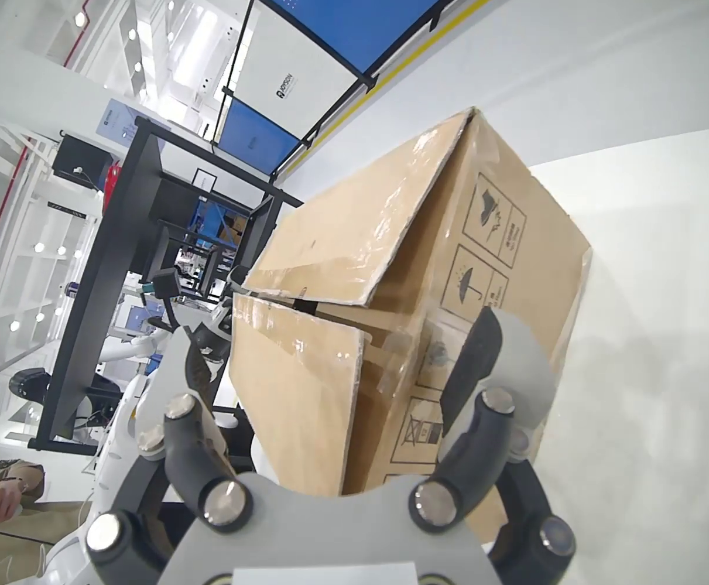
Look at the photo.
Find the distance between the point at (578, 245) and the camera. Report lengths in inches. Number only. 8.5
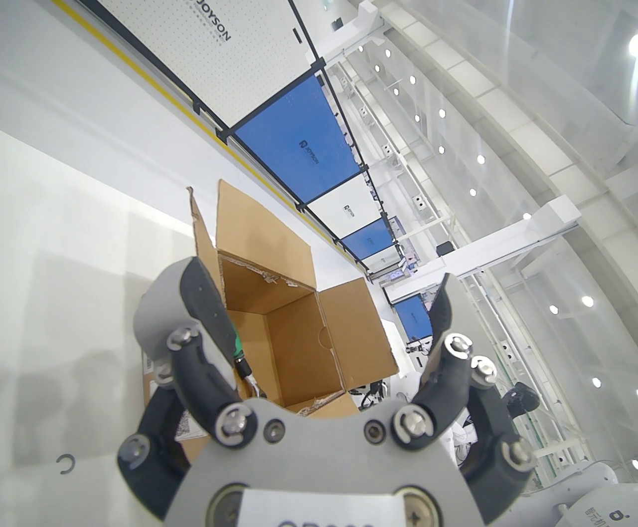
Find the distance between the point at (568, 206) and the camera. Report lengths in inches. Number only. 143.8
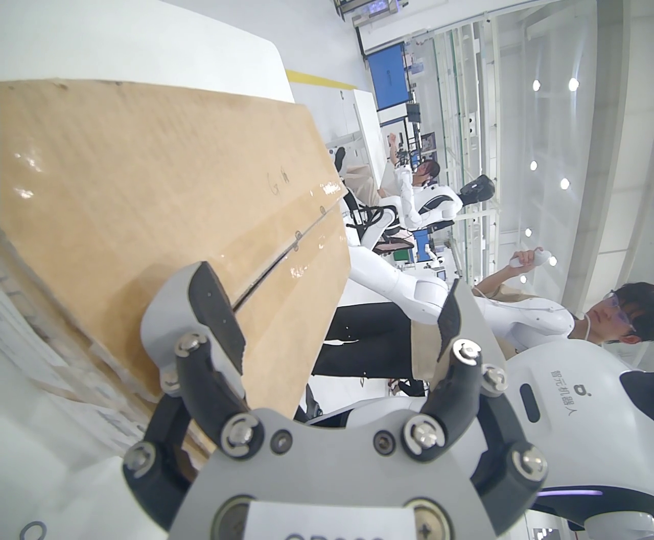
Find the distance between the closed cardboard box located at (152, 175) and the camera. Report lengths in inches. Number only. 4.1
